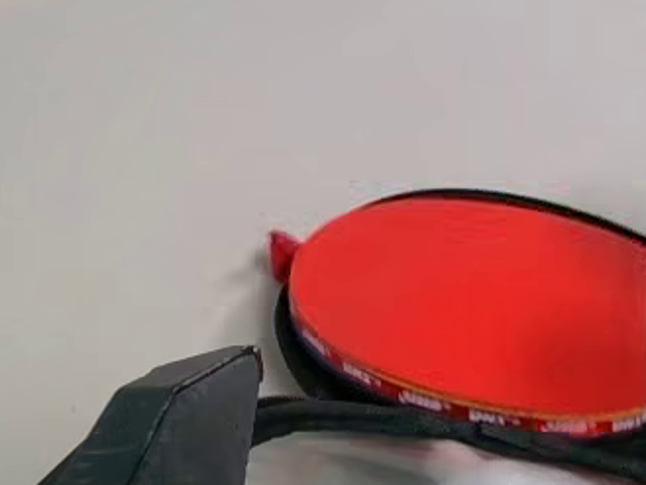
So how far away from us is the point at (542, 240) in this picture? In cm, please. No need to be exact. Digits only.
29
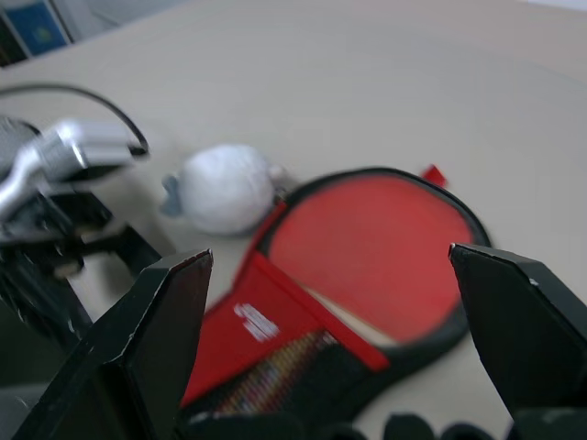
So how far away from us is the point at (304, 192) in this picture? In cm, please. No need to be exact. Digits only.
32
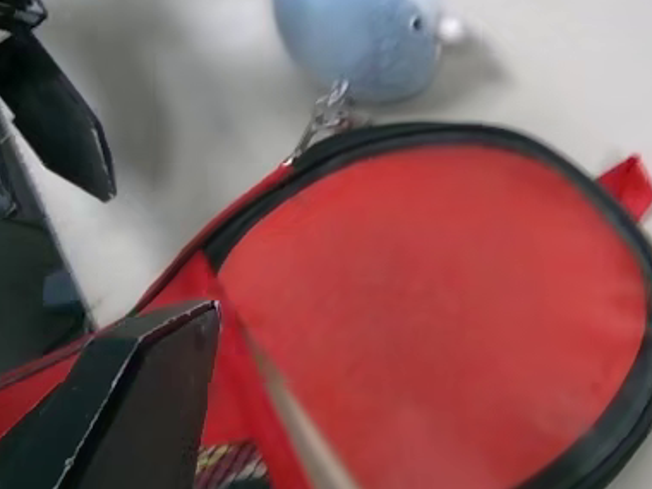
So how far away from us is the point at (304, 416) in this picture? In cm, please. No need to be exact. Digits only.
23
